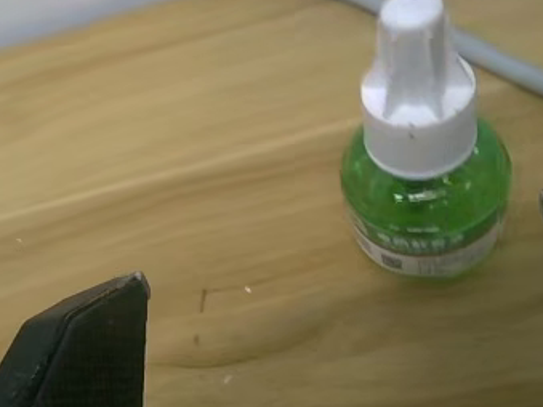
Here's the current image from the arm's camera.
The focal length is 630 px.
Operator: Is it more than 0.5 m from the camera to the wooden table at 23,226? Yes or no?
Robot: no
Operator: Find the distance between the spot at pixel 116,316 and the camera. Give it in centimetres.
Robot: 9.2 cm
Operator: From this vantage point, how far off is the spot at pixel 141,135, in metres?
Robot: 0.231 m
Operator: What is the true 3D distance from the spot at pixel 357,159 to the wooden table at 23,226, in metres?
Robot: 0.123 m
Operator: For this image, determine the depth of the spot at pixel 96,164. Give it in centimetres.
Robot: 22.8 cm
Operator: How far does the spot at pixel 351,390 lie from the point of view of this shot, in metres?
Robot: 0.159 m
